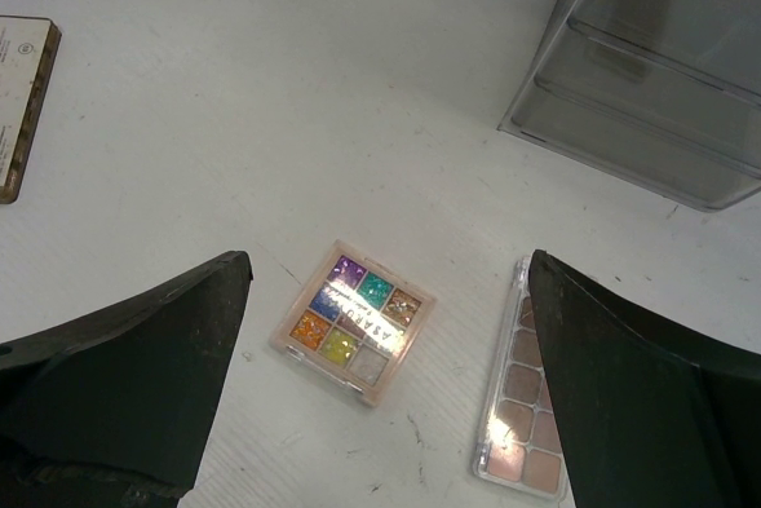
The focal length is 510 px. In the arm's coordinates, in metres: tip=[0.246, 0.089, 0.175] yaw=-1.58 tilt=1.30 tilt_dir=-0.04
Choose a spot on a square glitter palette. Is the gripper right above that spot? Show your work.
Square glitter palette: at (354, 322)
Where the gripper would land: (361, 345)
Error right in the image ≈ -0.005 m
Error up in the image ≈ 0.013 m
Image right, in the arm's axes = (cos(yaw), sin(yaw)) = (cos(-1.58), sin(-1.58)) = (-0.009, -1.000)
Image up, in the arm's axes = (-sin(yaw), cos(yaw)) = (1.000, -0.009)
Move = error right × image right + error up × image up = -0.005 × (-0.009, -1.000) + 0.013 × (1.000, -0.009) = (0.013, 0.005) m
Goal = tip + move = (0.246, 0.089) + (0.013, 0.005) = (0.259, 0.094) m
Length of the move = √(0.013² + 0.005²) = 0.014 m
Lined up (within 0.02 m)? 0.014 < 0.02, so yes
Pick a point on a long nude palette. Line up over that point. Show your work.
Long nude palette: at (522, 402)
Where the gripper would land: (361, 345)
Error right in the image ≈ 0.093 m
Error up in the image ≈ -0.029 m
Image right, in the arm's axes = (cos(yaw), sin(yaw)) = (cos(-1.58), sin(-1.58)) = (-0.009, -1.000)
Image up, in the arm's axes = (-sin(yaw), cos(yaw)) = (1.000, -0.009)
Move = error right × image right + error up × image up = 0.093 × (-0.009, -1.000) + (-0.029) × (1.000, -0.009) = (-0.030, -0.093) m
Goal = tip + move = (0.246, 0.089) + (-0.030, -0.093) = (0.216, -0.004) m
Length of the move = √((-0.030)² + (-0.093)²) = 0.098 m
Already lined up (within 0.02 m)? 0.098 ≥ 0.02, so no
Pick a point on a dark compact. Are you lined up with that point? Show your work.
Dark compact: at (20, 105)
Where the gripper would land: (361, 345)
Error right in the image ≈ -0.218 m
Error up in the image ≈ 0.135 m
Image right, in the arm's axes = (cos(yaw), sin(yaw)) = (cos(-1.58), sin(-1.58)) = (-0.009, -1.000)
Image up, in the arm's axes = (-sin(yaw), cos(yaw)) = (1.000, -0.009)
Move = error right × image right + error up × image up = -0.218 × (-0.009, -1.000) + 0.135 × (1.000, -0.009) = (0.137, 0.217) m
Goal = tip + move = (0.246, 0.089) + (0.137, 0.217) = (0.383, 0.306) m
Length of the move = √(0.137² + 0.217²) = 0.257 m
Lined up (within 0.02 m)? 0.257 ≥ 0.02, so no
